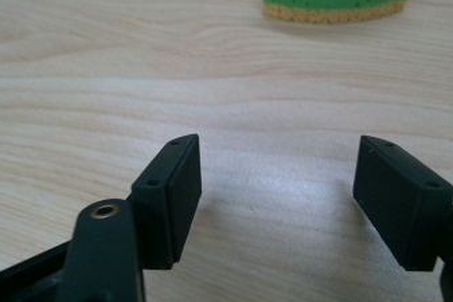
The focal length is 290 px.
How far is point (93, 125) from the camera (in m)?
0.133
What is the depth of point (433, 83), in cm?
13.8
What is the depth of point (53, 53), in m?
0.157
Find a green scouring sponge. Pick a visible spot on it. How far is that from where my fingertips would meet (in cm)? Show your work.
Where the fingertips would meet: at (278, 163), depth ≈ 11.2 cm
Green scouring sponge: at (301, 3), depth ≈ 14.9 cm
Ahead = object depth − fingertip depth = 14.9 − 11.2 = 3.7 cm
Right of the fingertips ≈ 1.5 cm
Down from the fingertips ≈ -8.0 cm
Total distance = √(ahead² + right² + down²) = √(3.7² + 1.5² + (-8.0)²) = 8.9 cm
